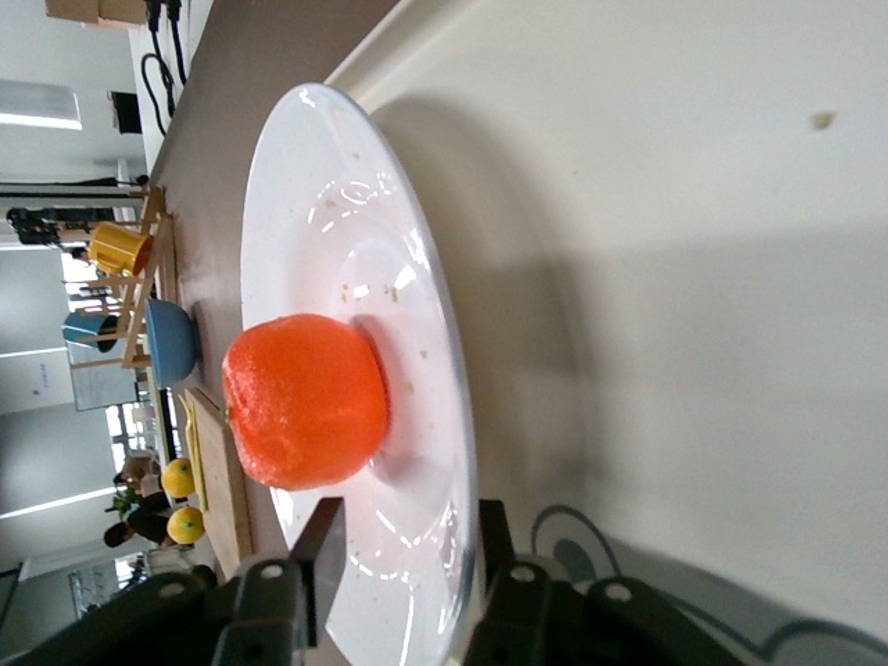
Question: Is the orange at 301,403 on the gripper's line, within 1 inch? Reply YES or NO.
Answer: NO

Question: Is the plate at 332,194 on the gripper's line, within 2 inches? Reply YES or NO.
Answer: NO

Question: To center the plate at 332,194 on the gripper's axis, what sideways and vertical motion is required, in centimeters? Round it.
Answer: 3 centimeters left and 11 centimeters up

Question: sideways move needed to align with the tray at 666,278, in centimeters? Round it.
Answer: 5 centimeters right

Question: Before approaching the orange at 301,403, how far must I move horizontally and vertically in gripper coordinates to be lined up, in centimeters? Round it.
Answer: 4 centimeters left and 3 centimeters up

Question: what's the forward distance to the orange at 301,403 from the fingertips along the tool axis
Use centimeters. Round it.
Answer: About 3 centimeters

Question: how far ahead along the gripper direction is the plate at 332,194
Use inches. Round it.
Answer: About 2 inches

